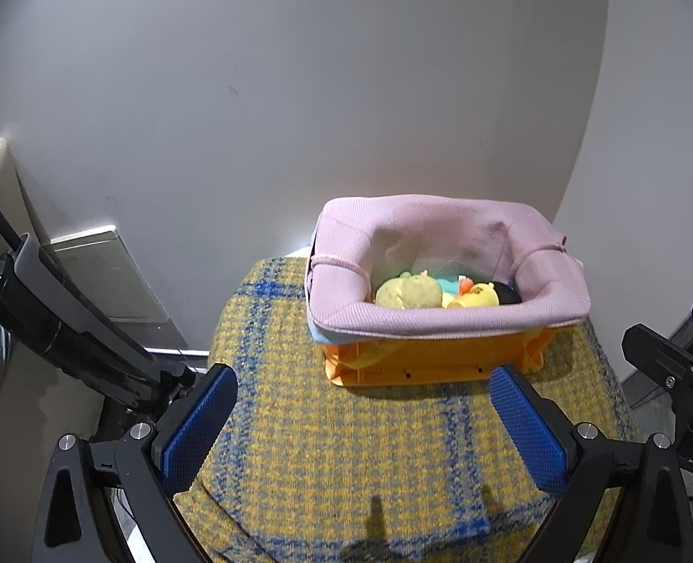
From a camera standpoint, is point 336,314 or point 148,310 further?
point 148,310

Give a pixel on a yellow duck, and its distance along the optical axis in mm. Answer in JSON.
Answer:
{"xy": [476, 297], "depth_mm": 309}

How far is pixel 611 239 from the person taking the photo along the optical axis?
35.7 centimetres

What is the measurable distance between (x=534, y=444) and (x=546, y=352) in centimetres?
35.2

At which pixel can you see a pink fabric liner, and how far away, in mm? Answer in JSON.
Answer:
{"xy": [446, 324], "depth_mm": 251}

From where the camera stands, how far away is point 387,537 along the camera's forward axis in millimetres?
230

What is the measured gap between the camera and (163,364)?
2.752ft

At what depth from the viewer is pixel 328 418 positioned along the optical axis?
1.094 feet

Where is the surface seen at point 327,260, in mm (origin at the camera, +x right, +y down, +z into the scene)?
(-18, -20, 301)

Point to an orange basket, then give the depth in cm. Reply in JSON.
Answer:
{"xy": [431, 357], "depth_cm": 33.2}

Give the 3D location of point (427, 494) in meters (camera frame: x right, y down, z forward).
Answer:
(0.083, 0.225, 0.259)

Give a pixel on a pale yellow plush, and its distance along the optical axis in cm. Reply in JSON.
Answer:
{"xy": [410, 290], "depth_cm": 29.7}

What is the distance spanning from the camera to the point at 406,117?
16.16 inches

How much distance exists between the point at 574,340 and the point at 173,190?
2.302 ft

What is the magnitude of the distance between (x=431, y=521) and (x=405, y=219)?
35.1 cm

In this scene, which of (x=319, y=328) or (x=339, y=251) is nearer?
(x=319, y=328)

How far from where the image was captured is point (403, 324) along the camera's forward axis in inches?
9.95

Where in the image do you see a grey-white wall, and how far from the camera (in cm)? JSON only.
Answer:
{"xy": [316, 88], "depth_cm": 37.8}

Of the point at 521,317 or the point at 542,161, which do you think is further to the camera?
the point at 542,161

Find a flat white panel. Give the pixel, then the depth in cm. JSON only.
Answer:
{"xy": [100, 280], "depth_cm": 63.2}

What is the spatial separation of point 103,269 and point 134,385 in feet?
1.000

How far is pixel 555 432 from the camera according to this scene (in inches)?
2.48

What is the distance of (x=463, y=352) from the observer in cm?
32.5
